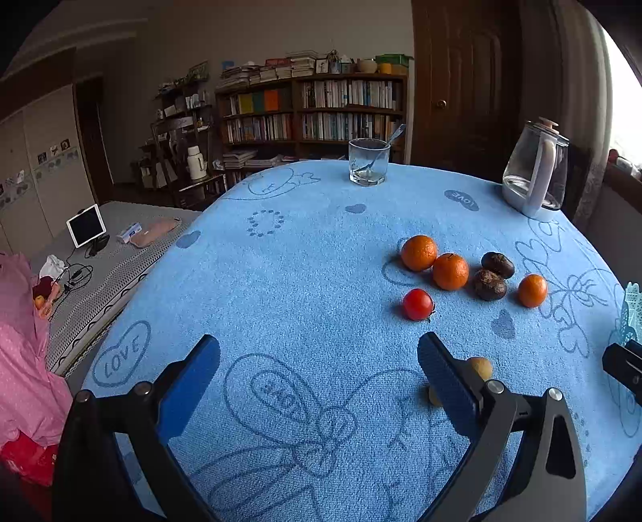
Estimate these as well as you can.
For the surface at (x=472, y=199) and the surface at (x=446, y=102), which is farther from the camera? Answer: surface at (x=446, y=102)
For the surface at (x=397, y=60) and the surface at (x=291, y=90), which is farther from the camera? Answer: surface at (x=291, y=90)
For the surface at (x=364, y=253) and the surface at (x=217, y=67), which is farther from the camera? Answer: surface at (x=217, y=67)
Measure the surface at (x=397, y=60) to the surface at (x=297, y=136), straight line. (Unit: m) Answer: 0.98
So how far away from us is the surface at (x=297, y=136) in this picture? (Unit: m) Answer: 1.76
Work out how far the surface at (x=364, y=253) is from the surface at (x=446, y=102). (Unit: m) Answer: 1.79
